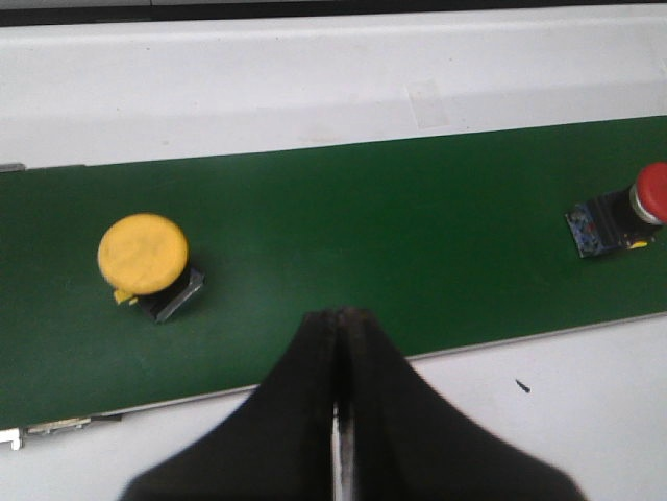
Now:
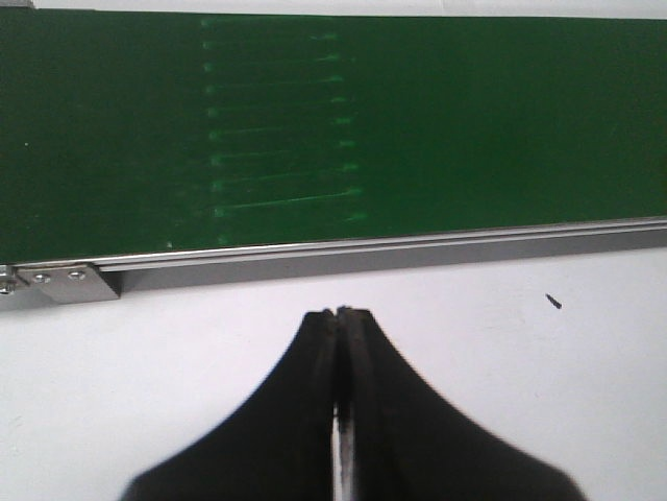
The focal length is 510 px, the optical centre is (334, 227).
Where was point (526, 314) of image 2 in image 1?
[498, 401]
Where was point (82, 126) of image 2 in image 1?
[78, 282]
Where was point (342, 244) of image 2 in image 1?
hidden
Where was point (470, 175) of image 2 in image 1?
[437, 294]
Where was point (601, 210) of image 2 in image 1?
[558, 317]
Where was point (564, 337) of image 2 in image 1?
[533, 420]
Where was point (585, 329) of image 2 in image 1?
[551, 410]
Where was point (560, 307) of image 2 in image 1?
[529, 391]
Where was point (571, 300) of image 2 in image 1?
[539, 382]
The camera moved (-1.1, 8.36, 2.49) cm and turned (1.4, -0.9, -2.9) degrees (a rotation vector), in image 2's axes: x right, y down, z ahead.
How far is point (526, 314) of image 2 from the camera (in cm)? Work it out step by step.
In image 1: (498, 401)
Lens distortion: small
Without the rotation = (498, 401) rotated by (-1.4, 0.9, 2.9) degrees = (499, 424)
Parallax in y = 424 − 314 = 110 px
Pixels from centre = 424 − 227 = 197 px
Depth = (focal length × move down − pixels from centre × move ahead) ÷ parallax = (510 × 8.36 − 197 × 2.49) ÷ 110 = (4263.6 − 490.53) ÷ 110 = 3773.07 ÷ 110 = 34.3 cm
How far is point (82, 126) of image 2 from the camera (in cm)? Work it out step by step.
In image 1: (78, 282)
Lens distortion: small
Without the rotation = (78, 282) rotated by (-1.4, 0.9, 2.9) degrees = (85, 281)
Parallax in y = 281 − 126 = 155 px
Pixels from centre = 281 − 227 = 54 px
Depth = (focal length × move down − pixels from centre × move ahead) ÷ parallax = (510 × 8.36 − 54 × 2.49) ÷ 155 = (4263.6 − 134.46) ÷ 155 = 4129.14 ÷ 155 = 26.6 cm
